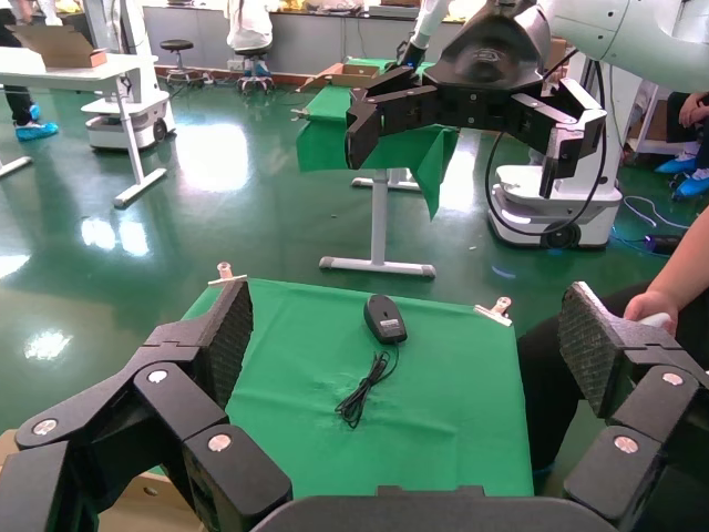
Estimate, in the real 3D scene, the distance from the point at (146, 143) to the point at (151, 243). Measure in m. Around 1.791m
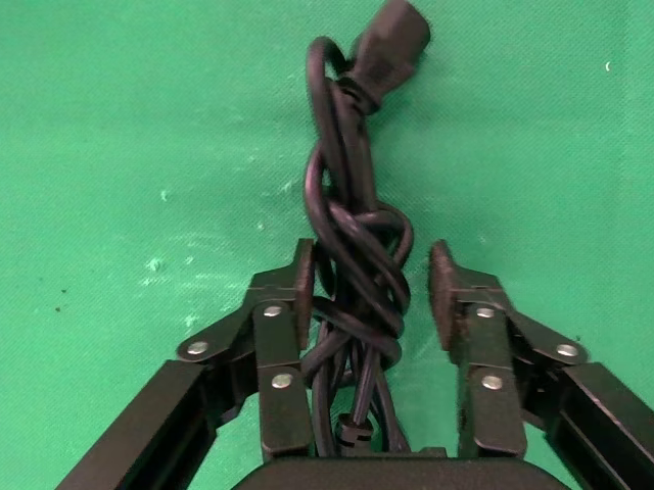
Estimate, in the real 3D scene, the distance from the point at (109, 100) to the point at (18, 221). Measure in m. Around 0.073m
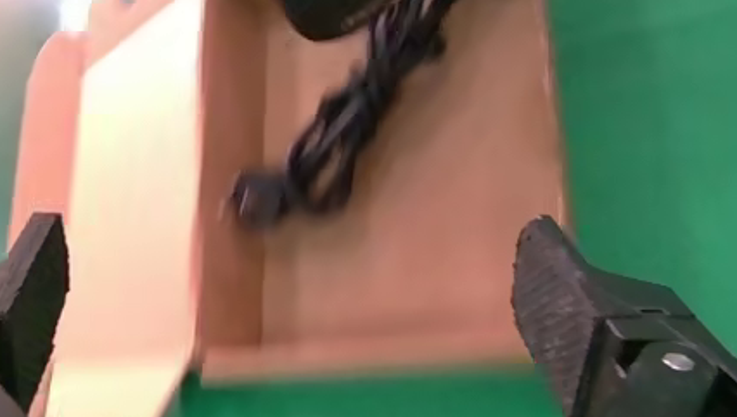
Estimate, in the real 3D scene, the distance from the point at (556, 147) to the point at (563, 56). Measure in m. Around 0.056m
